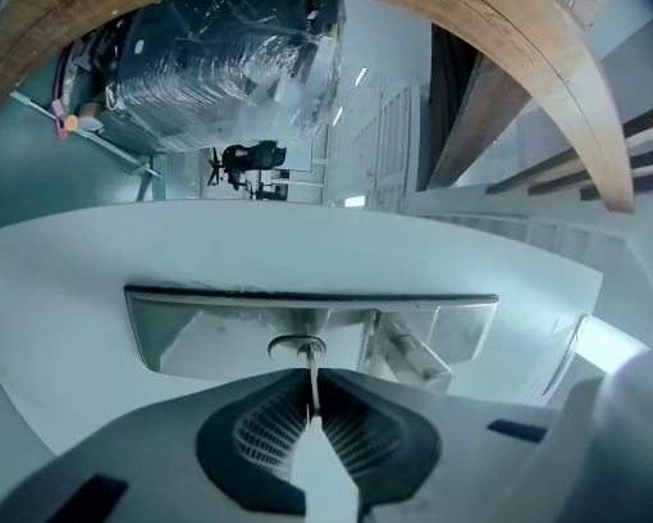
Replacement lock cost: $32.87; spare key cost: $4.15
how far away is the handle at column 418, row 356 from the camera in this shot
It's about 12.0 centimetres away.
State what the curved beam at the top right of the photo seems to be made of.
It seems to be made of wood.
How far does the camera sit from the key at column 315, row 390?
9.2 centimetres.
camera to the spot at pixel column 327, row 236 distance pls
9.9 centimetres.
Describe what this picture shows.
A gripper holds a key at the lock on a shiny metal plate fixed to a white door, with a plastic-wrapped object and curved wooden pieces in the background.
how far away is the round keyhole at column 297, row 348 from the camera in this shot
That's 12.5 centimetres.
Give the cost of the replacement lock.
The replacement lock costs $32.87.
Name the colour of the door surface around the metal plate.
White
